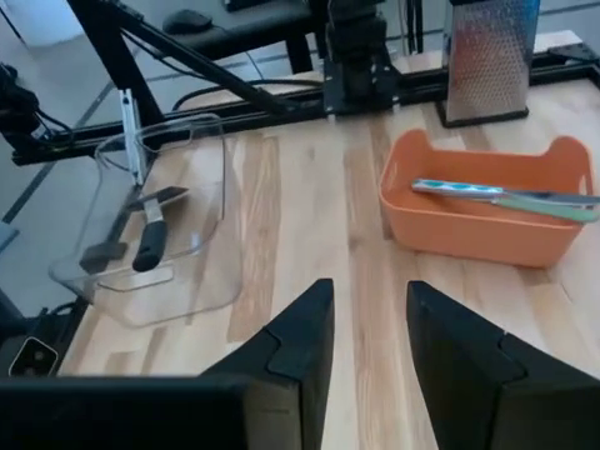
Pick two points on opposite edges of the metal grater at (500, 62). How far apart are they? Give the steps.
Actual size ≈ 11.4 cm
Edge pixels: (447, 62), (530, 63)
Size in pixels = √((530 − 447)² + (63 − 62)²) = 83 px
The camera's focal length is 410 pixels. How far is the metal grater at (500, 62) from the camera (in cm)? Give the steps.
Depth = focal length × actual size / size in pixels = 410 × 11.4 / 83 = 56.3 cm
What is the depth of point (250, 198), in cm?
57.8
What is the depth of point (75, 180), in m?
2.229
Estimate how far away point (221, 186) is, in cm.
60.5
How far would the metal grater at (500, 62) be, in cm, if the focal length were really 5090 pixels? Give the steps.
Depth = focal length × actual size / size in pixels = 5090 × 11.4 / 83 = 699.1 cm
